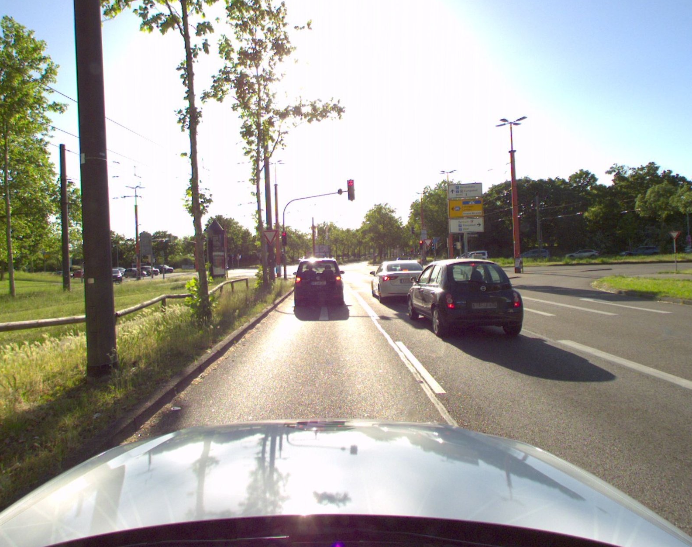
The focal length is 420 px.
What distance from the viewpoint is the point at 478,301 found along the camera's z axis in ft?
27.3

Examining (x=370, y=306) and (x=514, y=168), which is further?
(x=514, y=168)

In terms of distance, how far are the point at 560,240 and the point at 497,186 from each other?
46.6 feet

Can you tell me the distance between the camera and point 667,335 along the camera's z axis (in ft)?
27.6

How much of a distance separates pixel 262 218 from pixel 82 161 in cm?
1368

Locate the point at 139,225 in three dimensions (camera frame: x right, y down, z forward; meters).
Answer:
(-28.40, -6.46, 55.39)

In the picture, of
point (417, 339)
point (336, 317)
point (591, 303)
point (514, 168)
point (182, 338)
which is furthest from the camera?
point (514, 168)

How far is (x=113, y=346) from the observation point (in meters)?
4.95

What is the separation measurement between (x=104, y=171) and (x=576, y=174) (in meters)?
84.1

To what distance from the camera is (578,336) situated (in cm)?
841

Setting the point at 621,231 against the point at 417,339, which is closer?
the point at 417,339

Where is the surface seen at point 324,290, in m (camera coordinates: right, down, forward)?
(-0.78, 0.55, 14.26)

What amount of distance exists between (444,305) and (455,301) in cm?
24

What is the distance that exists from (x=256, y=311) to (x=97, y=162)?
24.0 ft

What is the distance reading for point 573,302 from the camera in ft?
45.7

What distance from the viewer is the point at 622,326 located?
948 cm

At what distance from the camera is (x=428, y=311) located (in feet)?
30.7

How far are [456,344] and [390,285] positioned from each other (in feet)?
22.4

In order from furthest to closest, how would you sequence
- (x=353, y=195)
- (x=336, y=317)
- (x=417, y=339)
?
(x=353, y=195), (x=336, y=317), (x=417, y=339)

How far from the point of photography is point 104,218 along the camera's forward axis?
4876 millimetres

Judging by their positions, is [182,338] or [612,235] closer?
[182,338]

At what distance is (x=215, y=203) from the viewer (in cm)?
990

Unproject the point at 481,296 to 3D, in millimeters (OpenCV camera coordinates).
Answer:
(2530, 429, 8330)
